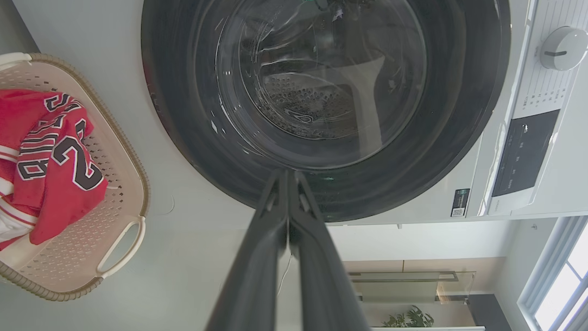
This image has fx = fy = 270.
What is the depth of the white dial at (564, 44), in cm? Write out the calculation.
True size ≈ 4.6 cm
Edge pixels: (559, 70), (569, 26)
Size in the image = √((569 - 559)² + (70 - 26)²) = 45 px
Depth = focal length × true size / size in the image = 270 × 4.6 / 45 = 27.6 cm
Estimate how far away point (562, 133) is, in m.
0.34
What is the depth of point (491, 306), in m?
2.85
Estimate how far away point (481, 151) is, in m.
0.35
